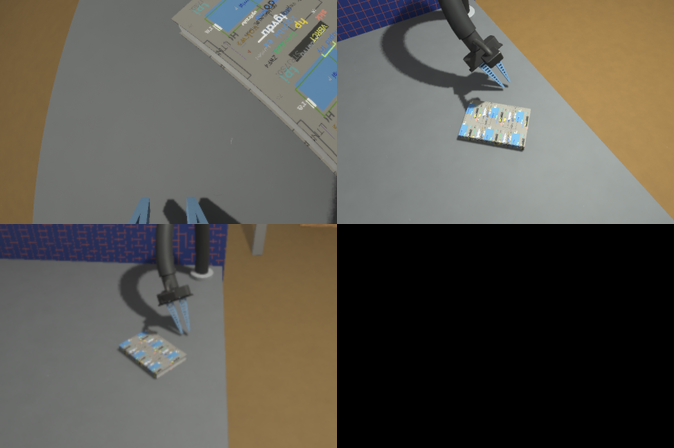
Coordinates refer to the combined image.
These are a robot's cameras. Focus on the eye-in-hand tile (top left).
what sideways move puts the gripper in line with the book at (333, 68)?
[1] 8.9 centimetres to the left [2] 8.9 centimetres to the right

[2] 8.9 centimetres to the right

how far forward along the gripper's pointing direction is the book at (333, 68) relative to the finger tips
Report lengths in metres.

0.005 metres.

